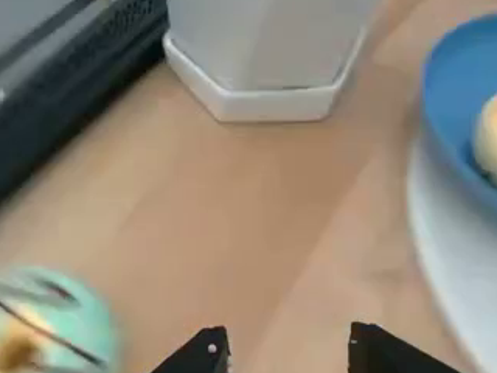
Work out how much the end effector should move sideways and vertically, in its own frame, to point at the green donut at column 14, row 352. It's 10.1 cm to the left and 5.4 cm down.
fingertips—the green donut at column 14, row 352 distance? 14.1 cm away.
